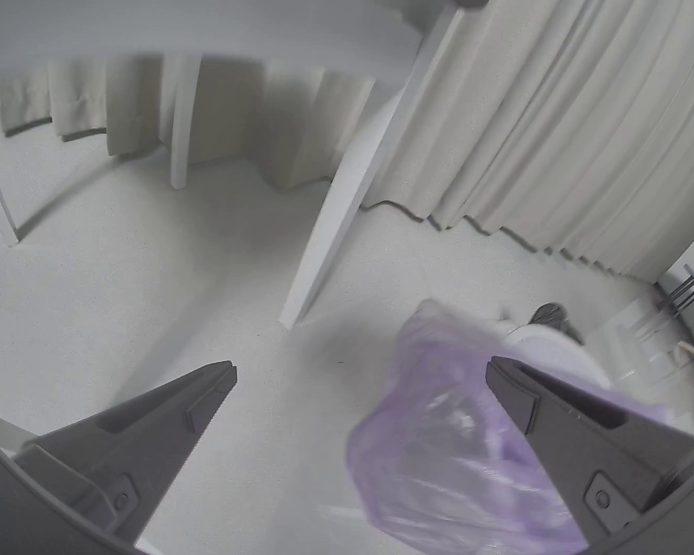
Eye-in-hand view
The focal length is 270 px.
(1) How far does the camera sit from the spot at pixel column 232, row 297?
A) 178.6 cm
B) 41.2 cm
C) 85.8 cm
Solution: B
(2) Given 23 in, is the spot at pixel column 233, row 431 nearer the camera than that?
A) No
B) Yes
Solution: B
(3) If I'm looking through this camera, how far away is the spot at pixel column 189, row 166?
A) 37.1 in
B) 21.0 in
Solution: B
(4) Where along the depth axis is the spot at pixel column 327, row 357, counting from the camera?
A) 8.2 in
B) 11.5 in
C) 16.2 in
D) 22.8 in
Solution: C
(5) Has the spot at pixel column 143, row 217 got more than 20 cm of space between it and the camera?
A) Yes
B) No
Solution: A
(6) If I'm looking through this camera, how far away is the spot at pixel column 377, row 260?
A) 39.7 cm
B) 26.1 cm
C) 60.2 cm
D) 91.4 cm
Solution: C
